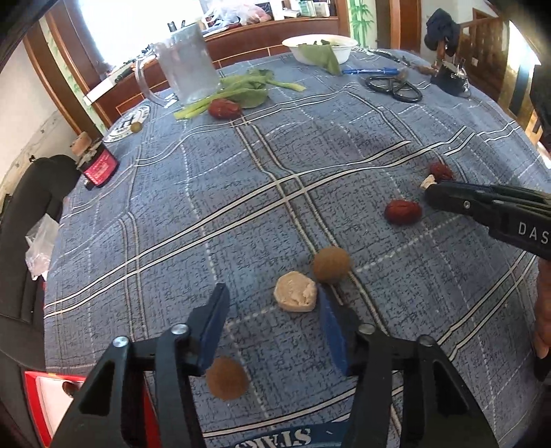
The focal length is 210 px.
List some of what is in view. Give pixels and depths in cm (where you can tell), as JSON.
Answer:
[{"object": "blue plaid tablecloth", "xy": [241, 193], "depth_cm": 17.2}, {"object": "brown longan", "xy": [331, 264], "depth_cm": 12.1}, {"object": "red box", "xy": [41, 396]}]

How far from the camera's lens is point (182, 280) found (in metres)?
0.145

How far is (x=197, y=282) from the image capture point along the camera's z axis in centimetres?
14.3

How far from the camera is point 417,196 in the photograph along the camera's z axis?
0.465 ft

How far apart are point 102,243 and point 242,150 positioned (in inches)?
7.42

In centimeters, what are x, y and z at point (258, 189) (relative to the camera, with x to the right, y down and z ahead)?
(-1.2, -3.6, 17.1)

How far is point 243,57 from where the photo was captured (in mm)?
604

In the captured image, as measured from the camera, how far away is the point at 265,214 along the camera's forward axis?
0.521ft

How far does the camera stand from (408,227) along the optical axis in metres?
0.132

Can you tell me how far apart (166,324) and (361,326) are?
12.9cm

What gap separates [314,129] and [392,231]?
118 millimetres

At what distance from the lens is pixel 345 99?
21.9 centimetres

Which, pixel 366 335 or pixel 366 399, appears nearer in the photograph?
pixel 366 399

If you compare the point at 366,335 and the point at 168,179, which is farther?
the point at 168,179

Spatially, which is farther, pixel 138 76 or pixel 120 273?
pixel 138 76

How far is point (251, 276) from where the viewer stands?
0.452 ft

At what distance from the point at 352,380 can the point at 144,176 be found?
0.286 m

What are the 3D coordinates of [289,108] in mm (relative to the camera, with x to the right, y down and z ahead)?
(20, -157, 234)
